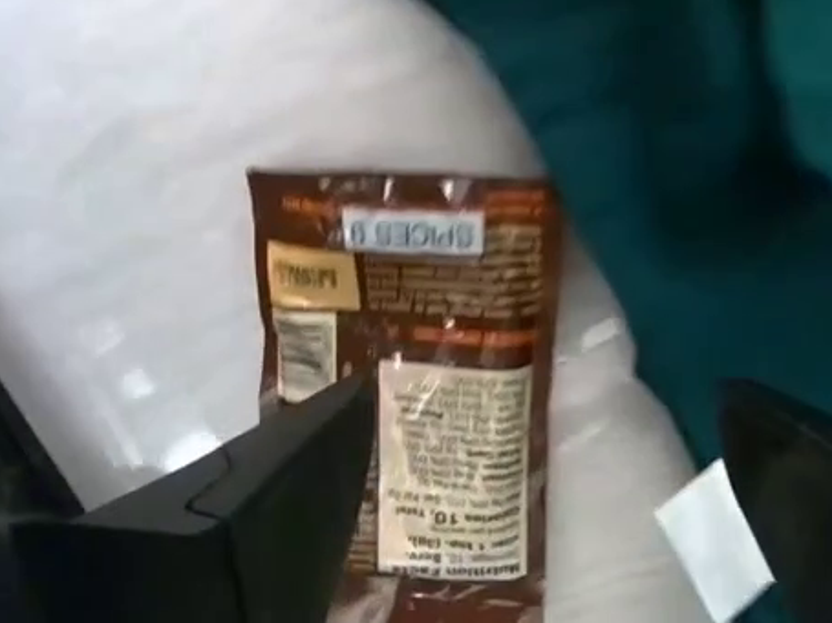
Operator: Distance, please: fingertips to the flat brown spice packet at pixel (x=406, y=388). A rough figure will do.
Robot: 6 centimeters
